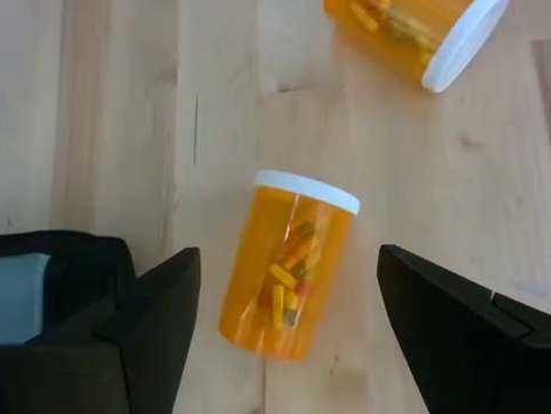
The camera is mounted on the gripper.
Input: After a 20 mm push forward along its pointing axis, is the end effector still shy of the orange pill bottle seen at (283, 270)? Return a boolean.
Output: true
